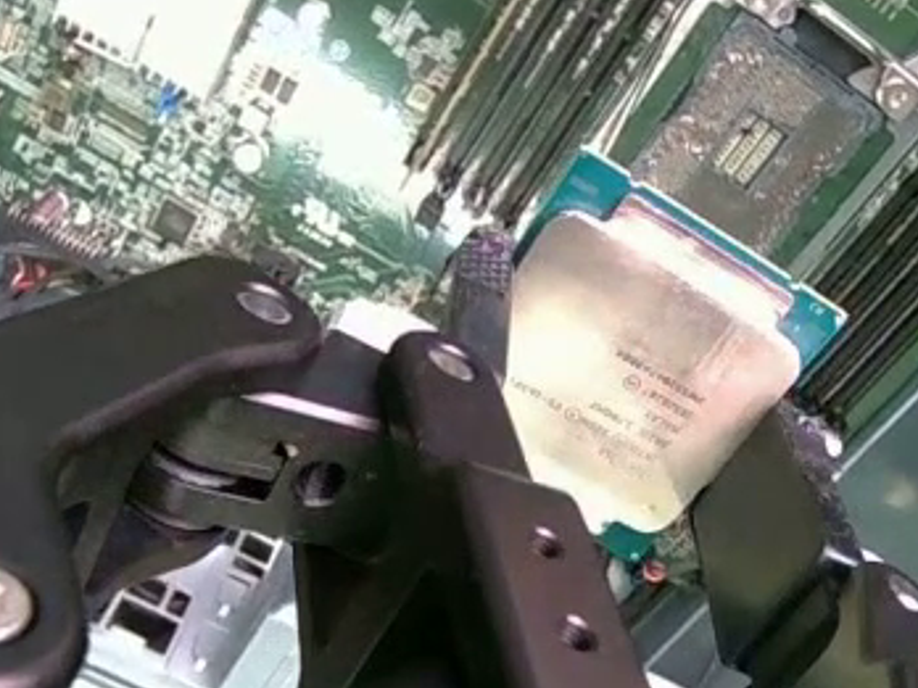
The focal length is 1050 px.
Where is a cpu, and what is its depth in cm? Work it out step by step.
Position in the image: (658, 365)
Edge pixels: (513, 282), (746, 437)
Size in pixels = sqrt((746 - 513)^2 + (437 - 282)^2) = 280 px
True size: about 4.1 cm
Distance from the camera = focal length * true size / size in pixels = 1050 * 4.1 / 280 = 15.4 cm
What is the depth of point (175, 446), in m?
0.098
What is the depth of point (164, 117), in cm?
30.1
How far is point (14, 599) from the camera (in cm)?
6.3
